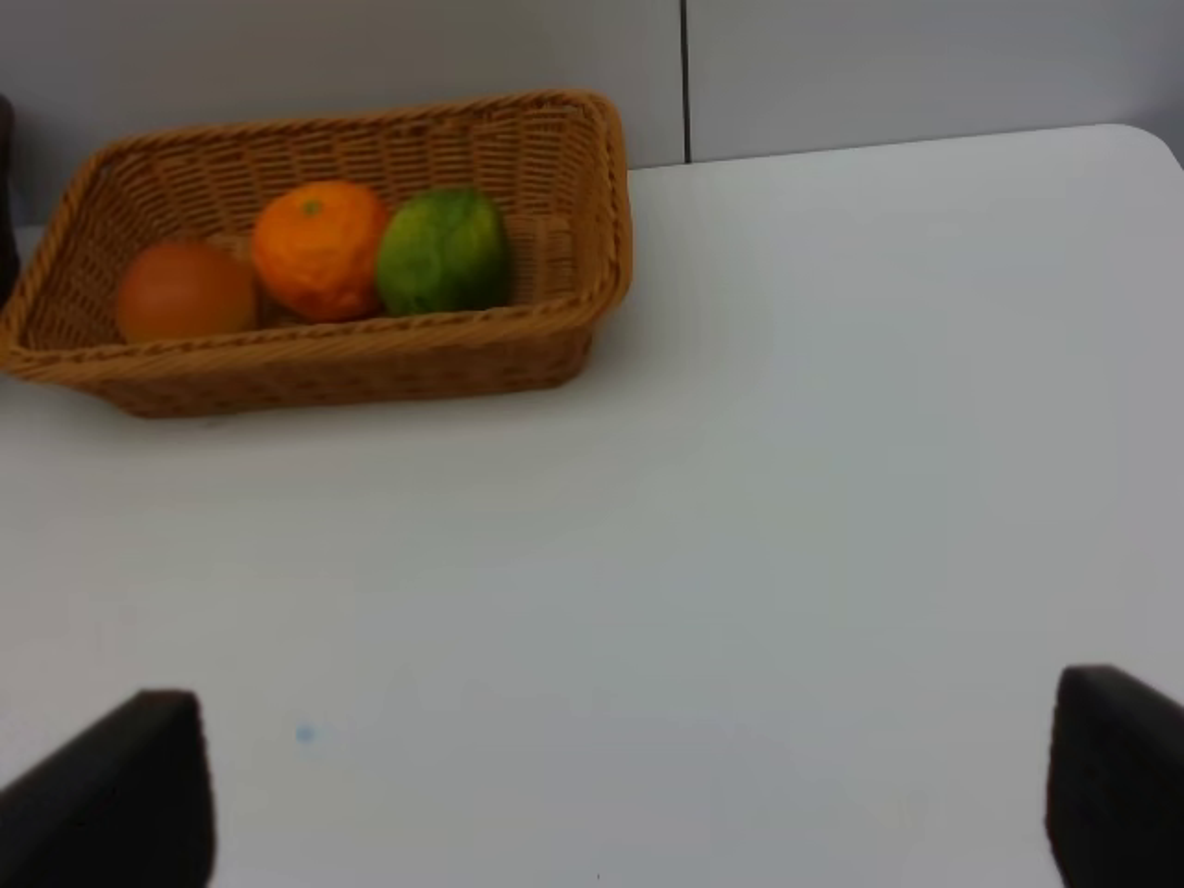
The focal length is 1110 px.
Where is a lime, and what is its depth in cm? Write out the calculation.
Position in the image: (446, 245)
Edge pixels: (378, 255), (509, 246)
Span in pixels = √((509 − 378)² + (255 − 246)²) = 131 px
True span ≈ 6.3 cm
Distance from the camera = focal length × true span ÷ span in pixels = 1110 × 6.3 ÷ 131 = 53.4 cm
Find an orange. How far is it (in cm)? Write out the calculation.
Position in the image: (315, 245)
Edge pixels: (252, 251), (376, 251)
Span in pixels = 376 − 252 = 124 px
True span ≈ 6.2 cm
Distance from the camera = focal length × true span ÷ span in pixels = 1110 × 6.2 ÷ 124 = 55.5 cm
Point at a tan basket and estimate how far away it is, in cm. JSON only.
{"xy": [544, 152], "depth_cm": 61.8}
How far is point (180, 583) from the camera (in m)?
0.49
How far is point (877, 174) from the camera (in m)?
0.64
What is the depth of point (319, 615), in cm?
46.9
